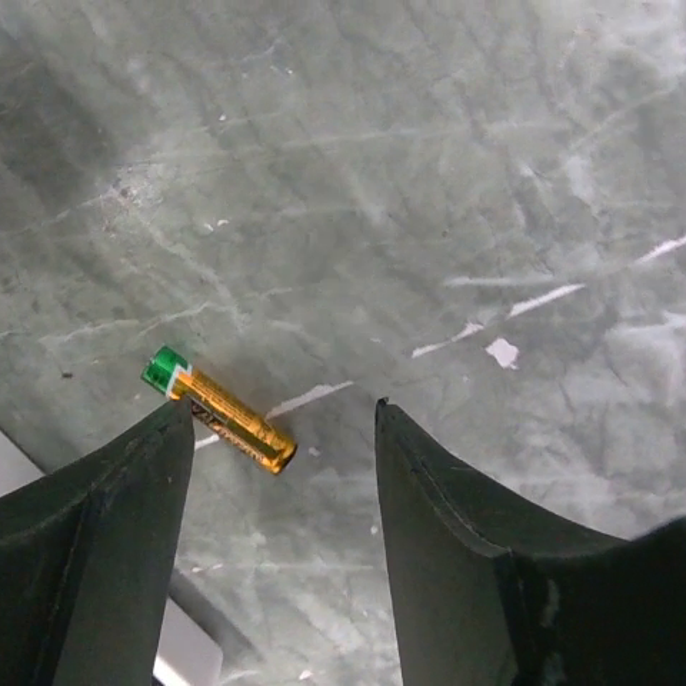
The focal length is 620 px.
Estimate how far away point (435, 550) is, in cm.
7.7
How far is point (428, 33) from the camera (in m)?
0.128
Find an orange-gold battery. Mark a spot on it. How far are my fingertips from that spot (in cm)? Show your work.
Where the fingertips would meet: pixel (280, 418), depth ≈ 14.9 cm
Orange-gold battery: pixel (236, 422), depth ≈ 16.0 cm
Ahead = object depth − fingertip depth = 16.0 − 14.9 = 1.1 cm
Right of the fingertips ≈ -1.2 cm
Down from the fingertips ≈ 0.2 cm
Total distance = √(ahead² + right² + down²) = √(1.1² + (-1.2)² + 0.2²) = 1.6 cm
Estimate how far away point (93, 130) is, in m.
0.141
